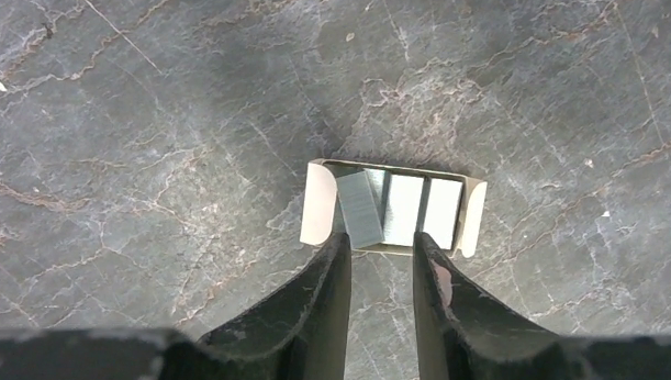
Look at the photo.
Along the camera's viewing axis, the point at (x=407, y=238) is 6.9 inches out.
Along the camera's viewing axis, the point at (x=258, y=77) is 6.9 inches out.
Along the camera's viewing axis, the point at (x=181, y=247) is 7.4 inches out.
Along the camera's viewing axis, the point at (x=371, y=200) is 6.7 inches out.
